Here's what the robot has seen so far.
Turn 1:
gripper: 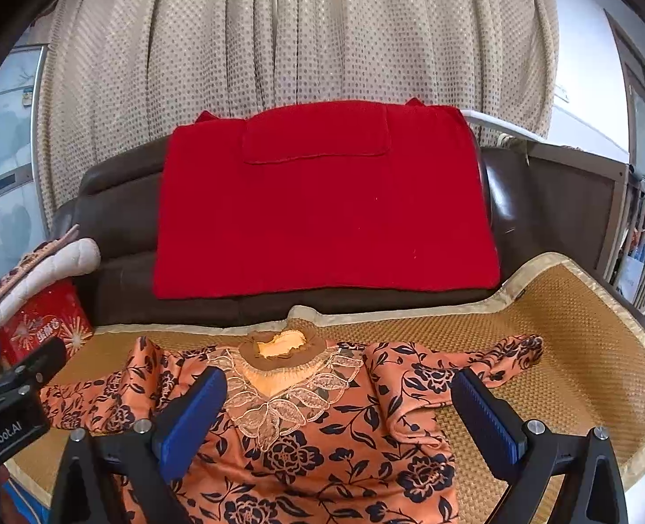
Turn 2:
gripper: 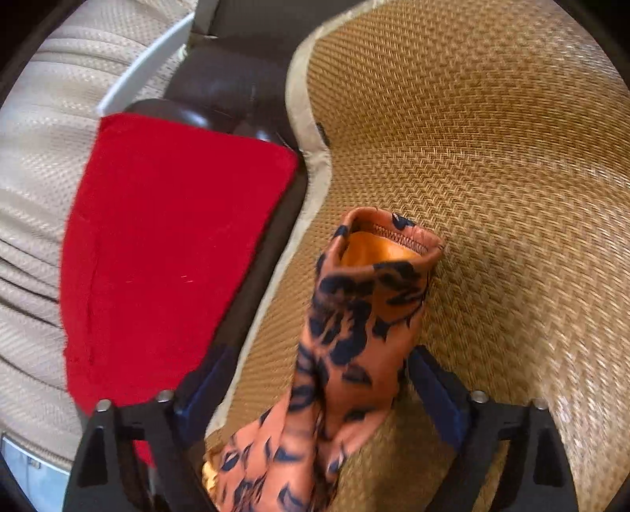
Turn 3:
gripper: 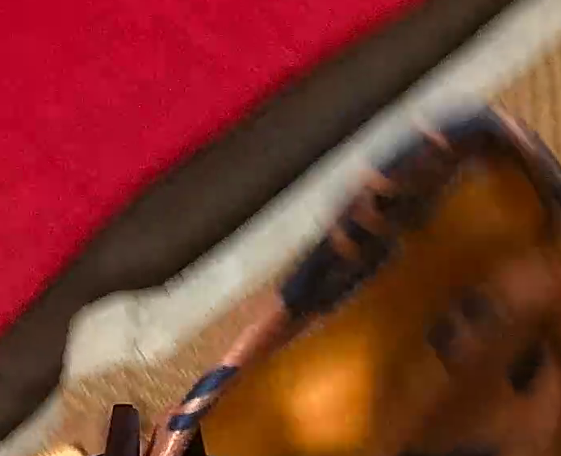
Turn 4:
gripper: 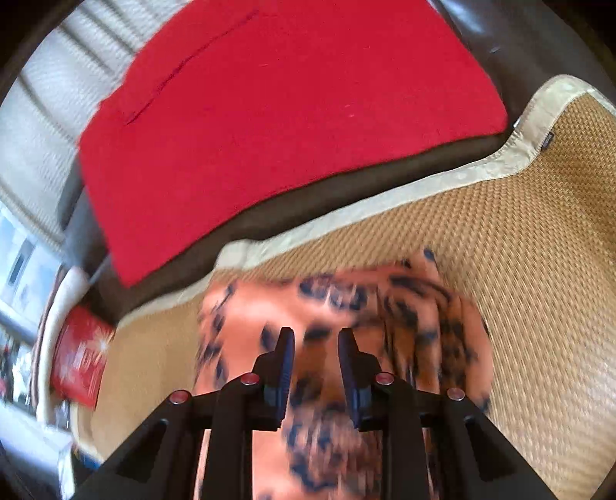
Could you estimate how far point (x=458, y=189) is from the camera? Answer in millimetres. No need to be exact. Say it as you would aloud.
Two hundred fifty-nine millimetres.

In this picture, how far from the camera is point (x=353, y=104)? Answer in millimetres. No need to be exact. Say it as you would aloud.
Three hundred millimetres.

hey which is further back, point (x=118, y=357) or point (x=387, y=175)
Point (x=118, y=357).

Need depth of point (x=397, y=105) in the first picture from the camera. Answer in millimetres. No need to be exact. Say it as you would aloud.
Six hundred ninety-two millimetres.

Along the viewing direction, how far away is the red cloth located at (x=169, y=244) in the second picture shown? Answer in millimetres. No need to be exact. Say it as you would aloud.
Three hundred fifty millimetres.

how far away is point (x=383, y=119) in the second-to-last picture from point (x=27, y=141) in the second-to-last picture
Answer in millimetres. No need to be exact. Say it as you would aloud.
Two hundred five millimetres.

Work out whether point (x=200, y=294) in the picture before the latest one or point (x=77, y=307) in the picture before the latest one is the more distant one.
Point (x=77, y=307) in the picture before the latest one.

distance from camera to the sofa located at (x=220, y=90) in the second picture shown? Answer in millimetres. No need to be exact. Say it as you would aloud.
Three hundred seventy-six millimetres.

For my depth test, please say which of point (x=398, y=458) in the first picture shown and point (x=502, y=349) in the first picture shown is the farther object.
Point (x=502, y=349) in the first picture shown.

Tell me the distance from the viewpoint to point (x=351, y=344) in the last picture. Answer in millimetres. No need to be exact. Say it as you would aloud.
One hundred seven millimetres.

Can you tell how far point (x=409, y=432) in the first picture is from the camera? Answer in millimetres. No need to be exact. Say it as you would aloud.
Two hundred fifty-eight millimetres.

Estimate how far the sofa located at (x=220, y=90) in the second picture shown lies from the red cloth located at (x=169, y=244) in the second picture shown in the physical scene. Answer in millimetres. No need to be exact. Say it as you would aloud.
Three hundred forty-four millimetres.

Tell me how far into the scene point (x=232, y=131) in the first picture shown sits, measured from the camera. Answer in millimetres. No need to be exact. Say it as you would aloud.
Six hundred seventy-eight millimetres.

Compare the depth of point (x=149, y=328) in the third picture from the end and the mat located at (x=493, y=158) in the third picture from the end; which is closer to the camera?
The mat located at (x=493, y=158) in the third picture from the end.

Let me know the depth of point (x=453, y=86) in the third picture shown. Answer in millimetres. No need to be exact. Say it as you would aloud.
Two hundred thirty-nine millimetres.

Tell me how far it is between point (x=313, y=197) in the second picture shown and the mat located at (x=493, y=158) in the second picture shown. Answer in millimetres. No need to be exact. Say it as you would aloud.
Two hundred thirty-six millimetres.

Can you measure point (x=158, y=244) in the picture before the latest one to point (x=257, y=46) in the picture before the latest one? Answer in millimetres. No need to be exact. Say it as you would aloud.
One hundred twenty-eight millimetres.

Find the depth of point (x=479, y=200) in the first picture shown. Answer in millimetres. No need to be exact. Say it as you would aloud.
Six hundred forty-two millimetres.

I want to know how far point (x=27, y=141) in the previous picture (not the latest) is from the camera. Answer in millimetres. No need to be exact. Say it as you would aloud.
Two hundred seventy millimetres.

